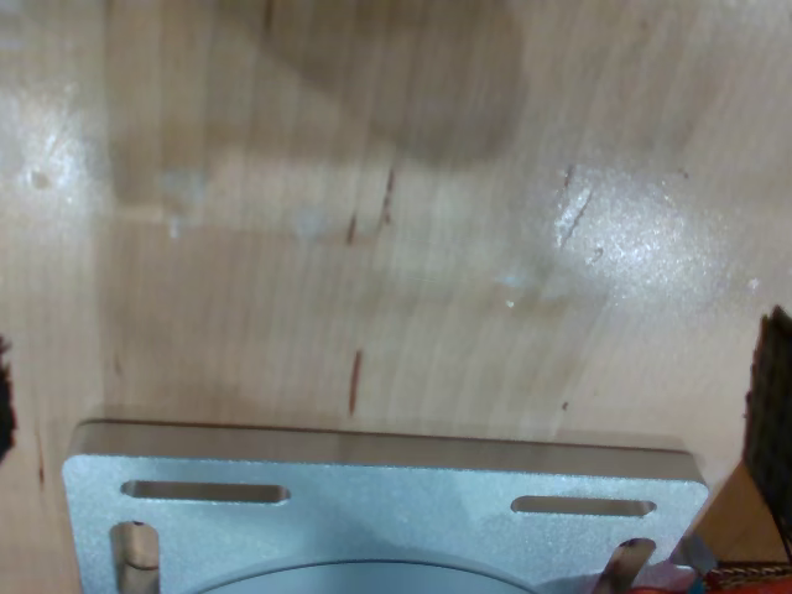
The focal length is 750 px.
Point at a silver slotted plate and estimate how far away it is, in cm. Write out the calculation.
Position in the image: (385, 496)
Edges: (68, 506), (701, 506)
Apparent size = 701 - 68 = 633 px
Actual size ≈ 10.9 cm
Depth = focal length · actual size / apparent size = 750 · 10.9 / 633 = 12.9 cm
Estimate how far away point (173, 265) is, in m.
0.105
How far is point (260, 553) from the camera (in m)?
0.136
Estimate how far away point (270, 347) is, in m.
0.115
